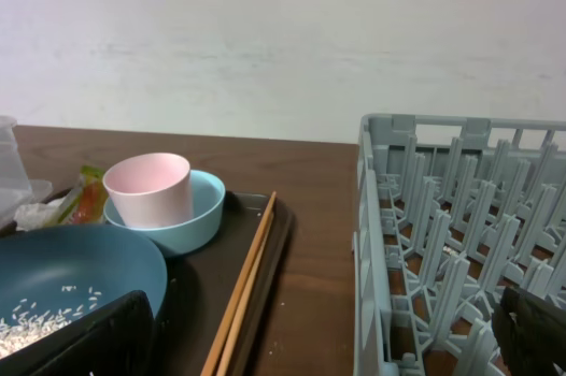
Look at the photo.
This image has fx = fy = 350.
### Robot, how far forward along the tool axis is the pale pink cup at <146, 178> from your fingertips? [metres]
0.248

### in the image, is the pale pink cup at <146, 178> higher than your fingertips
yes

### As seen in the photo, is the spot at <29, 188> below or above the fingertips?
above

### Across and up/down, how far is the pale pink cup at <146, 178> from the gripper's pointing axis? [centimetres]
left: 17.2 / down: 6.1

